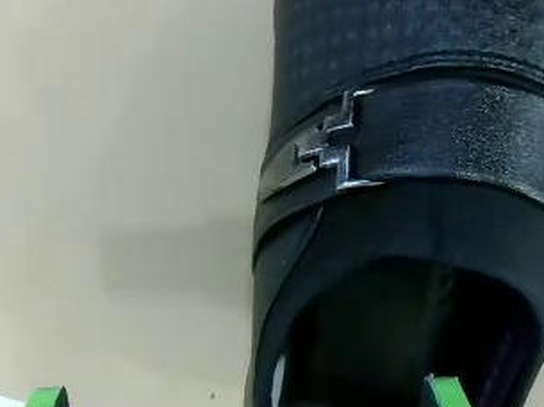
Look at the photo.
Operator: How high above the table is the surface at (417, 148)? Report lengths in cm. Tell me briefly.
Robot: The surface at (417, 148) is 8.4 centimeters above the table.
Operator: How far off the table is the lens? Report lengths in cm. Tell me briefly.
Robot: The camera is 20.6 centimeters above the table.
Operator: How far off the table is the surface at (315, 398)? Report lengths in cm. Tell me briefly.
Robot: Relative to the table, the height of the surface at (315, 398) is 7.0 centimeters.
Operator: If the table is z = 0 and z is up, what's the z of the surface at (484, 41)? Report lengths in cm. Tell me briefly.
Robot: Relative to the table, the height of the surface at (484, 41) is 7.0 centimeters.
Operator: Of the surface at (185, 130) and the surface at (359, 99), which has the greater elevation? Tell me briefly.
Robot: The one that's higher is the surface at (359, 99).
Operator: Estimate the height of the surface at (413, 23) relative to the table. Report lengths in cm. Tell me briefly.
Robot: Measured up from the table, the surface at (413, 23) is at 6.3 centimeters.
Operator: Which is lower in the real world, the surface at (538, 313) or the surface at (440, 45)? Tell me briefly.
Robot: Of the surface at (538, 313) and the surface at (440, 45), the surface at (440, 45) is lower.
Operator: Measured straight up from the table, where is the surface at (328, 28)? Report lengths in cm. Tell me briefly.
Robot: The surface at (328, 28) is 5.1 centimeters above the table.
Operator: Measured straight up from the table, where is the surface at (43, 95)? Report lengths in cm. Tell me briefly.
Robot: Relative to the table, the height of the surface at (43, 95) is 0.0 centimeters.
